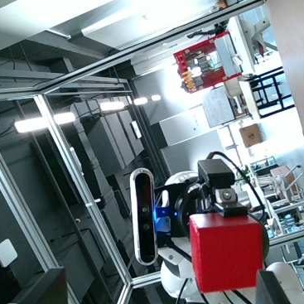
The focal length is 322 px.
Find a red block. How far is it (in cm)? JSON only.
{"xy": [227, 250], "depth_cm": 28.7}
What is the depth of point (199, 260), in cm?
28.9
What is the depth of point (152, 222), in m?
0.423
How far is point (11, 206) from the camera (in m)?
1.166
